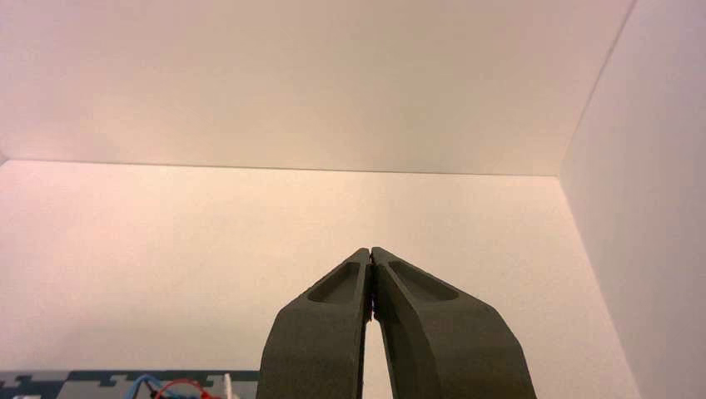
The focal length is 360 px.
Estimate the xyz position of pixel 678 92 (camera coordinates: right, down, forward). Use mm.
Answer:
(362, -119, 388)

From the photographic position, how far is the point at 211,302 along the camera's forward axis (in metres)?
0.498

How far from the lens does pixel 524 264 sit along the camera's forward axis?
1.695 ft

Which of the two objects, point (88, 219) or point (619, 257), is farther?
point (88, 219)

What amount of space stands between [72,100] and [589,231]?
0.879m

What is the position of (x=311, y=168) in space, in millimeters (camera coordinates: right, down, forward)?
(-71, -60, 663)

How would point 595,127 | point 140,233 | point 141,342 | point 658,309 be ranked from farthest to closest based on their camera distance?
point 140,233
point 595,127
point 141,342
point 658,309

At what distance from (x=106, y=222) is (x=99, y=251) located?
64 mm

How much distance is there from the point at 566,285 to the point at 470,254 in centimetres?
13.3

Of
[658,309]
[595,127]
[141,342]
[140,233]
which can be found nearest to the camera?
[658,309]

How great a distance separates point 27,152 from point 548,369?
3.264ft

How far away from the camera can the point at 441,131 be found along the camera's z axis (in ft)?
1.883

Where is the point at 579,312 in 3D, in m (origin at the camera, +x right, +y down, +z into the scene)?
(0.305, 0.150, 0.466)

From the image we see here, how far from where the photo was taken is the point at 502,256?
52.6 cm

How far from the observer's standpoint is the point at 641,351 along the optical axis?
0.427 meters

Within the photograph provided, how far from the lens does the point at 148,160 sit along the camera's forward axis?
698 mm

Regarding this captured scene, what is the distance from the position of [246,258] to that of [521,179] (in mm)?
486

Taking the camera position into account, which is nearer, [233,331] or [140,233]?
[233,331]

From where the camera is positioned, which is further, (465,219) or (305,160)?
(305,160)

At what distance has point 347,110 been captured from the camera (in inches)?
22.31

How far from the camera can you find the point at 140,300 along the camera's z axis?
1.663 feet

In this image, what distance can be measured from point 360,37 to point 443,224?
0.307 m

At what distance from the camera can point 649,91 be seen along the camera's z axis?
423 mm
